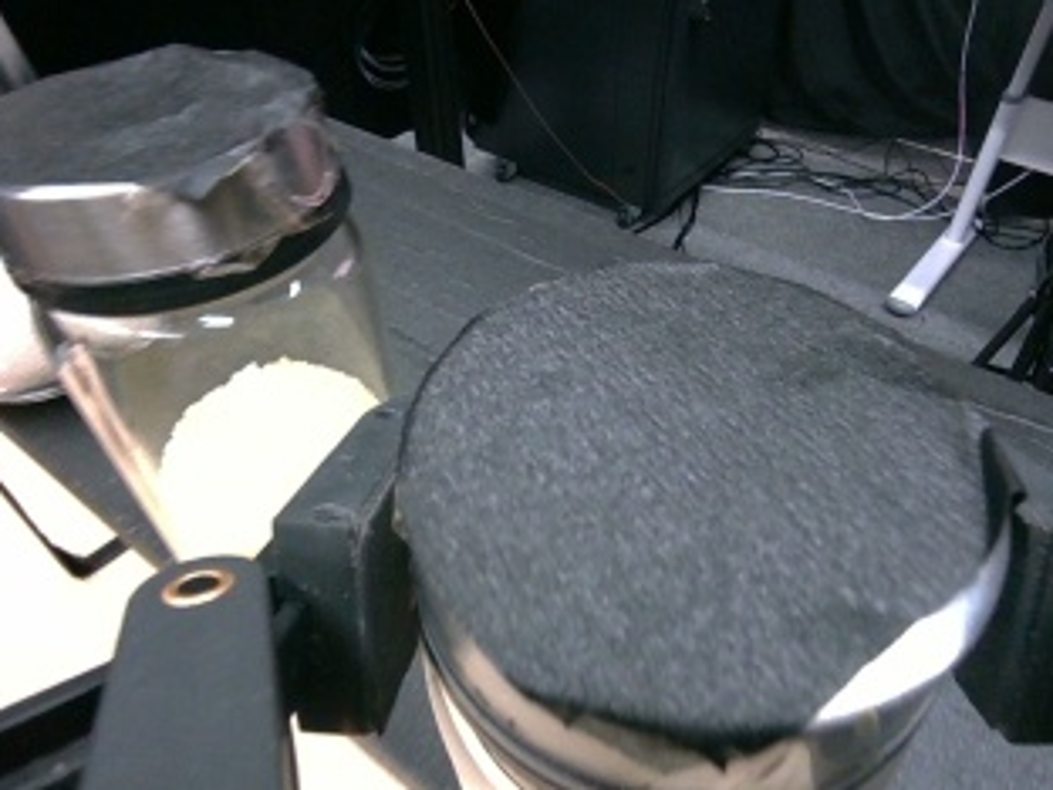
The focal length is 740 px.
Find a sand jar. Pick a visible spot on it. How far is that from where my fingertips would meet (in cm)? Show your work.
Where the fingertips would meet: pixel (650, 437), depth ≈ 11.2 cm
Sand jar: pixel (160, 197), depth ≈ 9.9 cm
Forward = object depth - fingertip depth = 9.9 - 11.2 = -1.3 cm
Right of the fingertips ≈ -6.8 cm
Down from the fingertips ≈ -3.3 cm
Straight-line distance = √(forward² + right² + down²) = √((-1.3)² + (-6.8)² + (-3.3)²) = 7.7 cm
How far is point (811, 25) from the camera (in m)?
2.003
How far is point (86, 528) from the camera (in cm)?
44.3
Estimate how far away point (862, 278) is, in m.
1.789
